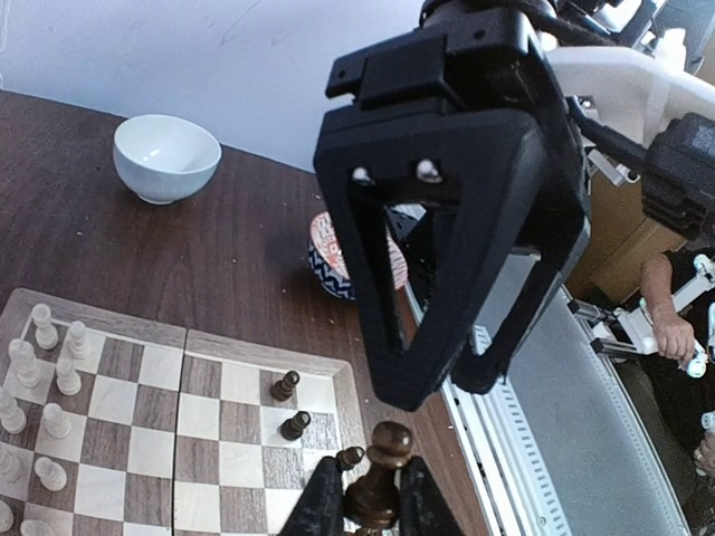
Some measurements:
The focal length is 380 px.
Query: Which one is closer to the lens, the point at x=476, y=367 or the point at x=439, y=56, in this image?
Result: point at x=439, y=56
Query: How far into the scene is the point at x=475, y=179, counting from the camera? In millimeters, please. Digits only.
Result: 80
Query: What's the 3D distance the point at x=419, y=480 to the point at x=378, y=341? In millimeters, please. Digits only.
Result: 41
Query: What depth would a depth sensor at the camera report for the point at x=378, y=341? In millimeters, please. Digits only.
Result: 105
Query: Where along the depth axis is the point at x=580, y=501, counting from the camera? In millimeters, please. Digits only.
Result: 370
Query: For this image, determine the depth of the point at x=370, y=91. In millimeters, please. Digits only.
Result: 96
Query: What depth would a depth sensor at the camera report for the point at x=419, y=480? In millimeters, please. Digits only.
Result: 77
